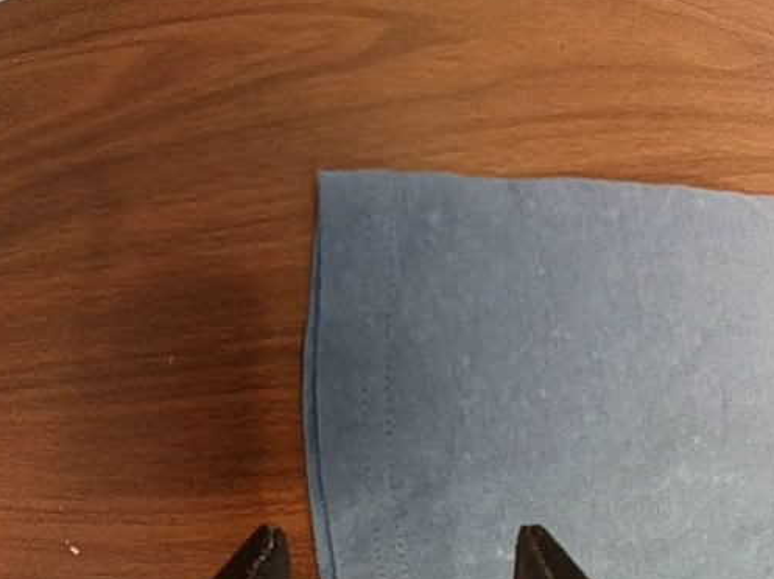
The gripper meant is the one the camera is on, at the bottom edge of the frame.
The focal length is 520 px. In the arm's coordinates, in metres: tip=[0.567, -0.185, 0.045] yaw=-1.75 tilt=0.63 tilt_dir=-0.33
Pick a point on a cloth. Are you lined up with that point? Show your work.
Cloth: pixel (634, 369)
Where the gripper would land if it went straight down: (387, 510)
Offset right in the picture: about 0.071 m
Offset up in the picture: about 0.036 m
Picture right, in the arm's axes = (cos(yaw), sin(yaw)) = (cos(-1.75), sin(-1.75)) = (-0.178, -0.984)
Picture up, in the arm's axes = (-sin(yaw), cos(yaw)) = (0.984, -0.178)
Move = offset right * picture right + offset up * picture up = 0.071 * (-0.178, -0.984) + 0.036 * (0.984, -0.178) = (0.023, -0.076) m
Target = tip + move = (0.567, -0.185) + (0.023, -0.076) = (0.590, -0.261) m
Distance to move = sqrt(0.023^2 + (-0.076)^2) = 0.079 m
Lined up (within 0.02 m)? 0.079 >= 0.02, so no
